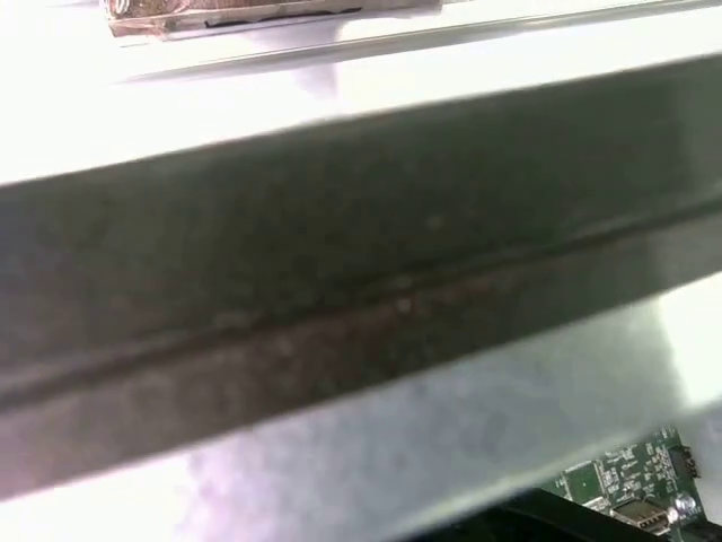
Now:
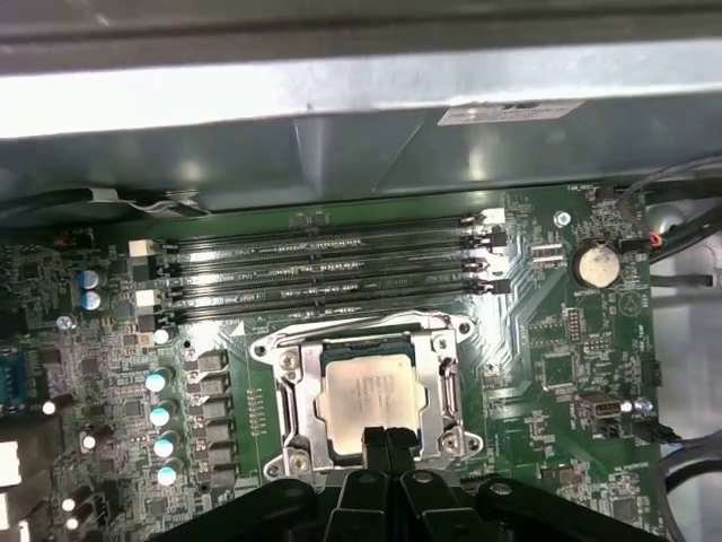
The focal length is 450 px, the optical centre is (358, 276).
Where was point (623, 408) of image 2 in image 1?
[670, 518]
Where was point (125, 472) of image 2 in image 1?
out of view
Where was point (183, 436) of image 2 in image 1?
out of view
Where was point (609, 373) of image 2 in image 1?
[639, 473]
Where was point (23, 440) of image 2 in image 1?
out of view
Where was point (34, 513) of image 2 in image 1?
out of view
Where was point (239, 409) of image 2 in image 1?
out of view
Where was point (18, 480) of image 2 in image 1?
out of view
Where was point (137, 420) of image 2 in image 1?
out of view
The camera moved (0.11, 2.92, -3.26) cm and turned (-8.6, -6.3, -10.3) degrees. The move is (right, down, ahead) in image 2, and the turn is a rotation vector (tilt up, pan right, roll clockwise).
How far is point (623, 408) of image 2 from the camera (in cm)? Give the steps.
Match in image 1: (670, 518)
Lens distortion: small
With the camera's turn undone = (670, 518) rotated by (8.6, 6.3, 10.3) degrees = (676, 507)
Disparity in y = 507 − 408 = 99 px
Pixels from centre = 507 − 276 = 231 px
Depth = (focal length × move down − pixels from centre × move ahead) ÷ disparity = (450 × 2.92 − 231 × (-3.26)) ÷ 99 = (1314 − (-753.06)) ÷ 99 = 2067.06 ÷ 99 = 20.9 cm
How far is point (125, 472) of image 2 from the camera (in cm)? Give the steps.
Match in image 1: out of view, so can't triangulate
Estimated depth ≈ 19.8 cm
